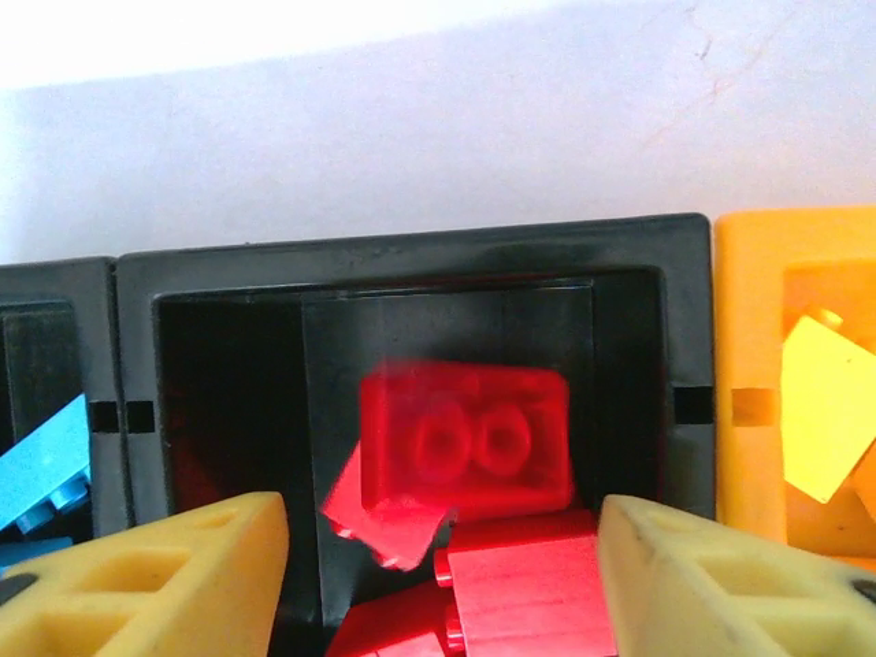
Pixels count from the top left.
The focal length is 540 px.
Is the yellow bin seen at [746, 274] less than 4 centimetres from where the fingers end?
No.

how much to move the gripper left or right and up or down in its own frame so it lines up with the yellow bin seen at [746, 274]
5.4 centimetres right, 3.8 centimetres up.

